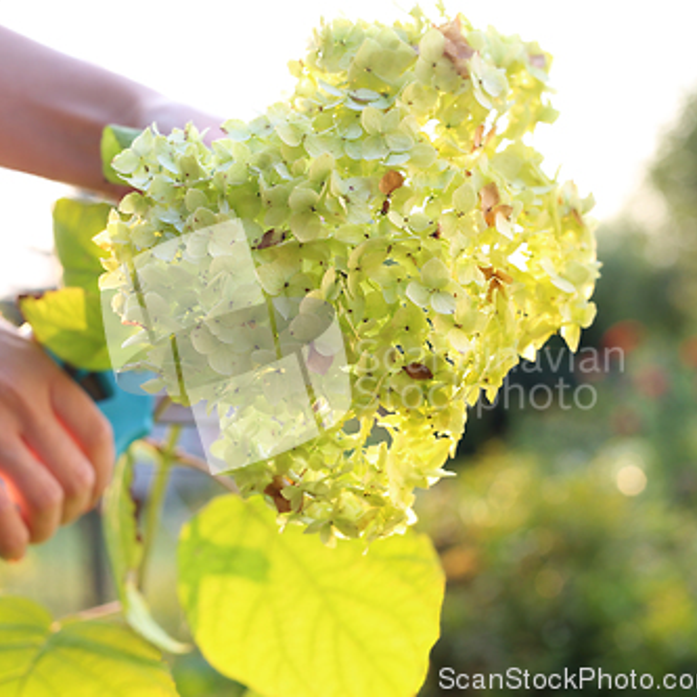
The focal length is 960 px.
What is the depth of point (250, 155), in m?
0.33
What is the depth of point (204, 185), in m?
0.34
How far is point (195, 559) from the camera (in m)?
0.49
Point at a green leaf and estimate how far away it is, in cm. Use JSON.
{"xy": [15, 654], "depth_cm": 45.6}
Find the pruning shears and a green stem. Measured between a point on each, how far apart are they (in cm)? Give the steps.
Pruning shears: at (124, 436), depth: about 49.6 cm
Green stem: at (158, 499), depth: about 51.5 cm
Difference across the image: about 3.8 cm
Depth difference = 51.5 - 49.6 = 1.9 cm
Distance = sqrt(difference across the image^2 + depth difference^2) = sqrt(3.8^2 + 1.9^2) = 4.2 cm
